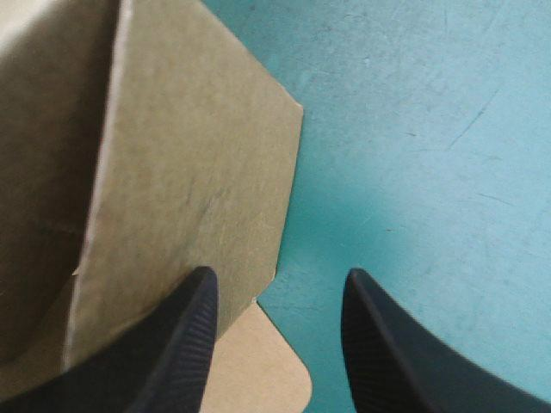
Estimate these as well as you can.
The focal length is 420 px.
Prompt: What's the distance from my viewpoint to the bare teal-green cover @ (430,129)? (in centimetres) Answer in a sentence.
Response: The distance from the camera to the bare teal-green cover @ (430,129) is 23.7 centimetres.

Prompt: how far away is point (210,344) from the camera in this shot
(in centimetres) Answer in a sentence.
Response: Point (210,344) has a depth from the camera of 11.2 centimetres.

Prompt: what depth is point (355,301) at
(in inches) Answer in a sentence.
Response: Relative to the camera, point (355,301) sits at a depth of 4.1 inches.

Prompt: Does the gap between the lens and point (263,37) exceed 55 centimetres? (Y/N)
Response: N.

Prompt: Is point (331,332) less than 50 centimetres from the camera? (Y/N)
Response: Y.

